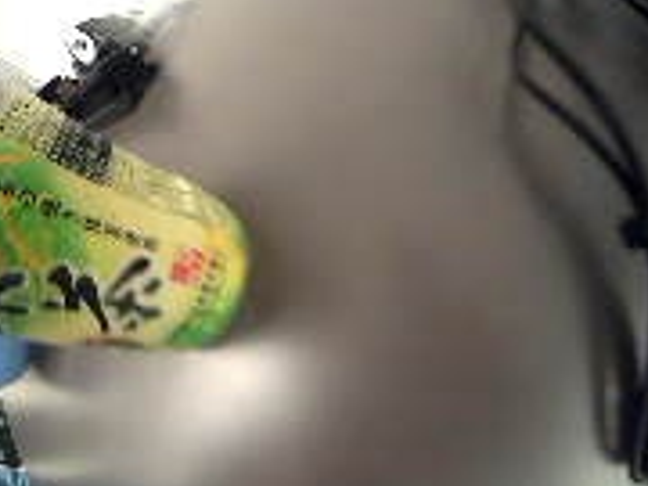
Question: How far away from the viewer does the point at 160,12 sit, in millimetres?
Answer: It's 261 mm away.

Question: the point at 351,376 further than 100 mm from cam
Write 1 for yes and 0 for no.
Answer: 0

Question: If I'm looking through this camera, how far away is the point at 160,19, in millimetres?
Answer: About 261 mm from the camera.

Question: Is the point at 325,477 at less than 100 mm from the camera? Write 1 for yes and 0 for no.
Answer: 1

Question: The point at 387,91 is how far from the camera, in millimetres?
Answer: 98 mm, roughly.

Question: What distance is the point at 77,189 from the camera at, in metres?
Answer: 0.041 m, roughly.

